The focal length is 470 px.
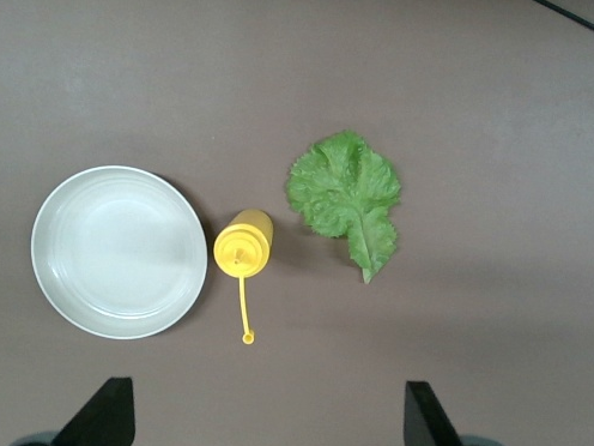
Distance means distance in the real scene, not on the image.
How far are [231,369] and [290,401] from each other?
0.267 ft

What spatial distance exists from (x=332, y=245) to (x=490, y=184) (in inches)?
7.65

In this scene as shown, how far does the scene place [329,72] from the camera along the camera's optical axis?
514 millimetres

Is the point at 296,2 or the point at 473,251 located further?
the point at 473,251

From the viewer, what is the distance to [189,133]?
526mm

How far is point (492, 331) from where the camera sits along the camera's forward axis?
0.550 meters

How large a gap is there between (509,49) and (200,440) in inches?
23.11

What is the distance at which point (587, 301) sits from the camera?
542 mm

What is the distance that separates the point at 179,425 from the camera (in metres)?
0.573

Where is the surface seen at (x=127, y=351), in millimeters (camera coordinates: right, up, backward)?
(-205, -156, -562)

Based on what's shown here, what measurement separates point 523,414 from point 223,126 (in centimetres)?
50.2

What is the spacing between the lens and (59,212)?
524 millimetres

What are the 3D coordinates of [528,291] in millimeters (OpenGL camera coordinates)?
(275, -82, -542)

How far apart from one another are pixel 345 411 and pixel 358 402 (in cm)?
2.0

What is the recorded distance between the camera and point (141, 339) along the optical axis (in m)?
0.559

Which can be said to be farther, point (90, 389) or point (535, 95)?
point (90, 389)

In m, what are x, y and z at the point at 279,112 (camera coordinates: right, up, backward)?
(-0.019, 0.124, -0.521)

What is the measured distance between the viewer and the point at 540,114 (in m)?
0.515

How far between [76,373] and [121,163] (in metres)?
0.263

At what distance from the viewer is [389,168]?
0.507m
